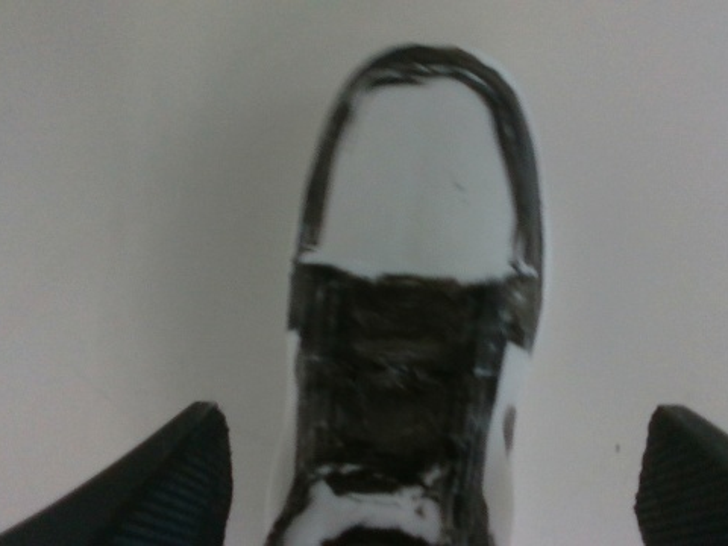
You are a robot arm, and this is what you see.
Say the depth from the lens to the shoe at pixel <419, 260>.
0.122 m.
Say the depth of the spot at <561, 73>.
0.162 m.
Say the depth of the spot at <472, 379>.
0.116 m.
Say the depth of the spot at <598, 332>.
0.163 m.
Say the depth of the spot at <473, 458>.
0.113 m.
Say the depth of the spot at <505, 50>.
0.165 m.
